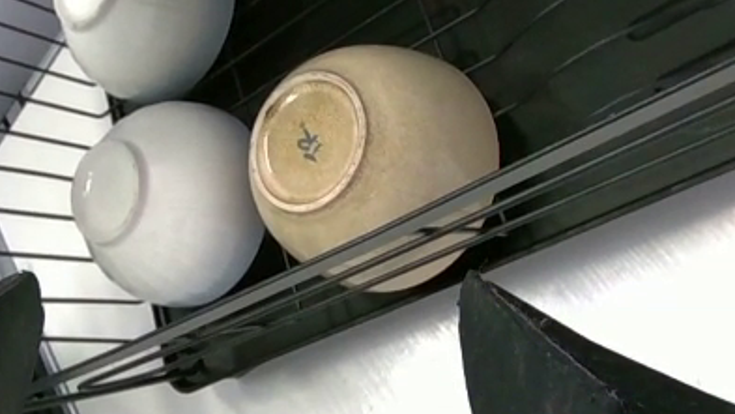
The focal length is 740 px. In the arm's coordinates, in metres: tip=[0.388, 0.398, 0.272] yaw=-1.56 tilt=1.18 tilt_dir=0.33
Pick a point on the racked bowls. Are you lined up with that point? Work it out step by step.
Racked bowls: pixel (371, 158)
Going straight down, the gripper lands at: (589, 324)
Error right in the image ≈ -0.048 m
Error up in the image ≈ 0.064 m
Image right, in the arm's axes = (cos(yaw), sin(yaw)) = (cos(-1.56), sin(-1.56)) = (0.011, -1.000)
Image up, in the arm's axes = (-sin(yaw), cos(yaw)) = (1.000, 0.011)
Move = error right × image right + error up × image up = -0.048 × (0.011, -1.000) + 0.064 × (1.000, 0.011) = (0.063, 0.049) m
Goal = tip + move = (0.388, 0.398) + (0.063, 0.049) = (0.451, 0.447) m
Length of the move = √(0.063² + 0.049²) = 0.080 m
Lined up (within 0.02 m)? 0.080 ≥ 0.02, so no
